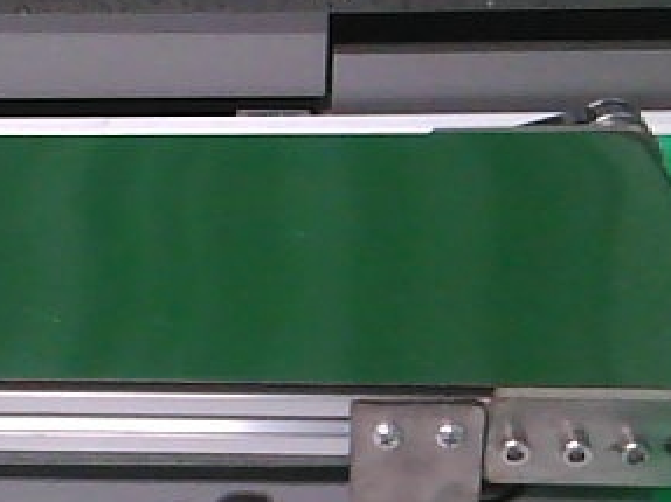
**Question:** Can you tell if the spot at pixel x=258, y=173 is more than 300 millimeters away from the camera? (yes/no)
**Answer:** yes

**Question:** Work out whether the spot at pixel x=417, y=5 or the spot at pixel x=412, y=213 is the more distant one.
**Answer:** It would be the spot at pixel x=417, y=5.

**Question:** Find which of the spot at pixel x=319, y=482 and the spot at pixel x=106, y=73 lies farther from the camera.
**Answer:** The spot at pixel x=106, y=73 is the more distant one.

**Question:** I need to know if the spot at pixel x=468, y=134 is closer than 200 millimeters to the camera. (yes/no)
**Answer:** no

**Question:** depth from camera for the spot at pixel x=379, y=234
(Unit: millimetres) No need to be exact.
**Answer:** 358 millimeters.

